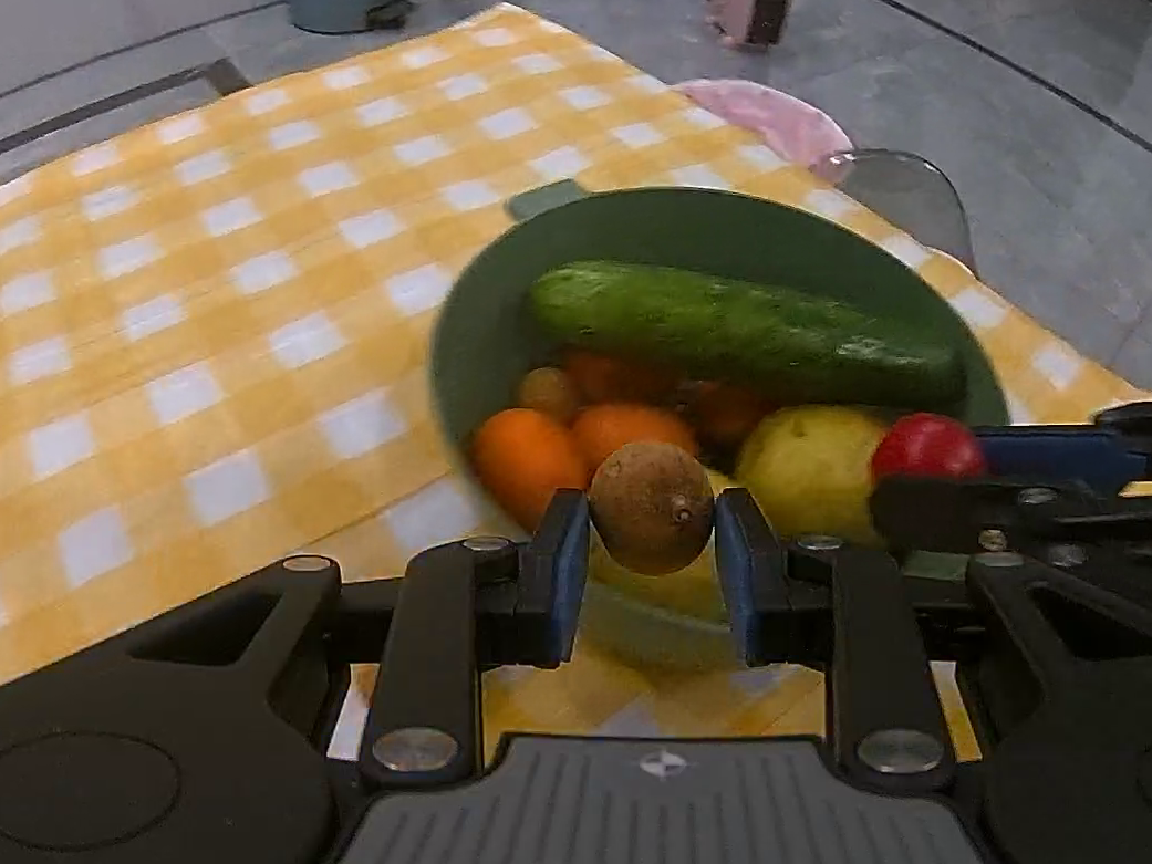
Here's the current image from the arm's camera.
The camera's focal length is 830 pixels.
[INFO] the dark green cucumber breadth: 3.5 cm
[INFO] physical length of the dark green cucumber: 16.1 cm
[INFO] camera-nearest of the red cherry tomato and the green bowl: the red cherry tomato
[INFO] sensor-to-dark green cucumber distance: 28.0 cm
